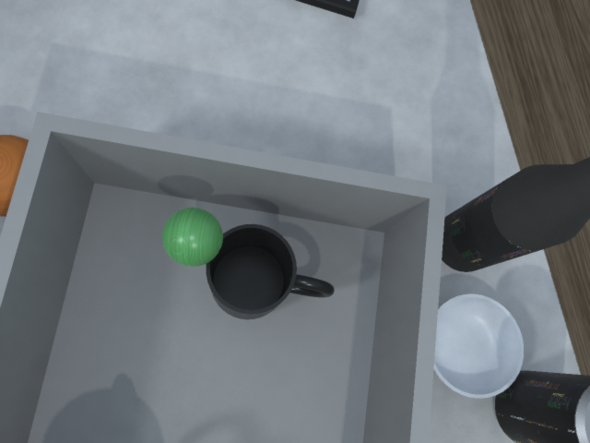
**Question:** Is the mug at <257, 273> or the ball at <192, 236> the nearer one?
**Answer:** ball

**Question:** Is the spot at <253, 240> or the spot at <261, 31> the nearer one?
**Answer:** spot at <253, 240>

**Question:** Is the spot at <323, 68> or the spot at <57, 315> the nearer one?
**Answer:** spot at <57, 315>

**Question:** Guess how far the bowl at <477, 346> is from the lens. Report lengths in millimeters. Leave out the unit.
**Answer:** 476

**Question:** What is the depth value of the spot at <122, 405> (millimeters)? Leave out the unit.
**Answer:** 429

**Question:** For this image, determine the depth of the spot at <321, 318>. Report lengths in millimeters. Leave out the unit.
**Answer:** 466

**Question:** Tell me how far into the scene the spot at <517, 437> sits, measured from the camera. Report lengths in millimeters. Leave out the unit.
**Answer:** 440

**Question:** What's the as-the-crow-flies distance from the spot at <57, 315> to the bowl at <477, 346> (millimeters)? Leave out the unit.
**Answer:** 374

